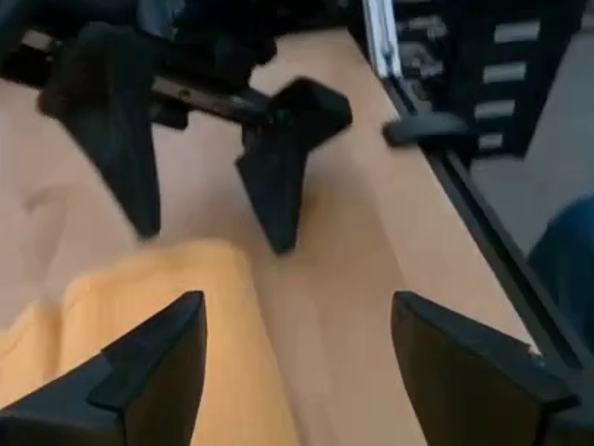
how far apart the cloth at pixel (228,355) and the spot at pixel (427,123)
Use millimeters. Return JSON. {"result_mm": 211}
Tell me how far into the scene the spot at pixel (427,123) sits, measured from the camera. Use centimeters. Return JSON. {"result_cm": 32.6}
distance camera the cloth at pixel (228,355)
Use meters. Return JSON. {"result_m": 0.199}
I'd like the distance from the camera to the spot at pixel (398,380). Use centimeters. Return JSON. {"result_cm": 19.9}
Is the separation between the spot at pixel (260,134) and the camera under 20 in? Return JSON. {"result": true}
